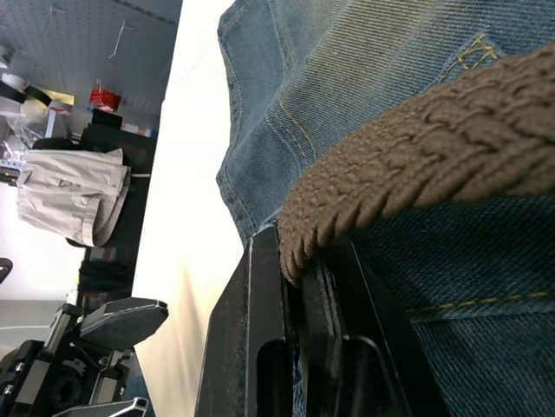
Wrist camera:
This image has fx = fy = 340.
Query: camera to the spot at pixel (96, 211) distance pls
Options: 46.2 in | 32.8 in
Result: 46.2 in
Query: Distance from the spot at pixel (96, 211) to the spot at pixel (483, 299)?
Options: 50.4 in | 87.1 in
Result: 50.4 in
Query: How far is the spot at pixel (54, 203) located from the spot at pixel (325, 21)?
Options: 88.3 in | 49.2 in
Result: 49.2 in
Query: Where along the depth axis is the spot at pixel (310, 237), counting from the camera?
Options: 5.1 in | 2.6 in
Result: 2.6 in
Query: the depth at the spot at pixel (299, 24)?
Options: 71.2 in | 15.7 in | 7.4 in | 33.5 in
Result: 7.4 in
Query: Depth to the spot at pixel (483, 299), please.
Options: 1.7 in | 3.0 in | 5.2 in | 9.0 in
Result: 3.0 in
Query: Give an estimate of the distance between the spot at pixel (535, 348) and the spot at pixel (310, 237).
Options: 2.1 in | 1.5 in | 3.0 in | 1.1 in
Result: 2.1 in
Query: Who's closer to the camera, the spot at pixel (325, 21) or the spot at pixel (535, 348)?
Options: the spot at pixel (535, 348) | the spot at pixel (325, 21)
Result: the spot at pixel (535, 348)
